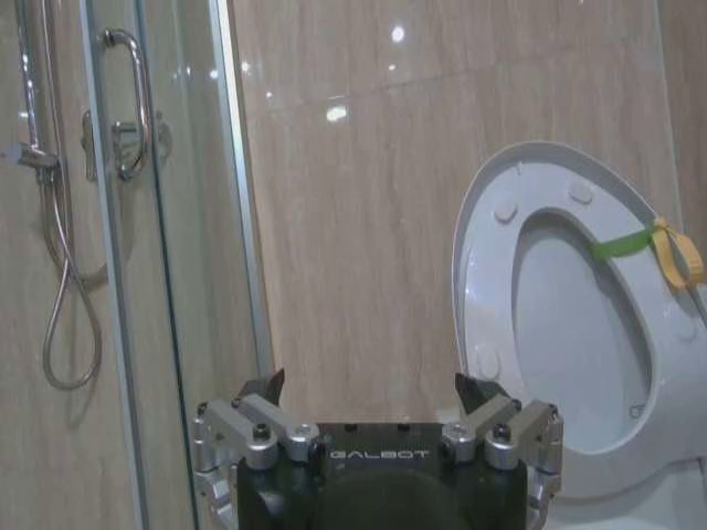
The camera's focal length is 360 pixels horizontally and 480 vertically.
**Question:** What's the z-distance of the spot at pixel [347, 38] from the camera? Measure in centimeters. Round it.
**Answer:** 93 centimeters

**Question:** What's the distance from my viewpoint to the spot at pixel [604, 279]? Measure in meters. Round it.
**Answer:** 0.64 meters

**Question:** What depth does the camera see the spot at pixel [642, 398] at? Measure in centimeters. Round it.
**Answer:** 60 centimeters

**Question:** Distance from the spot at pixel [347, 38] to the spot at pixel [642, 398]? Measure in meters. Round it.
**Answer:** 0.86 meters

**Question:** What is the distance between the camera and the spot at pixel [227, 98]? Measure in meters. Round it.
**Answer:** 0.90 meters

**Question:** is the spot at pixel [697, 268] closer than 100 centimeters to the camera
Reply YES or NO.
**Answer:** YES

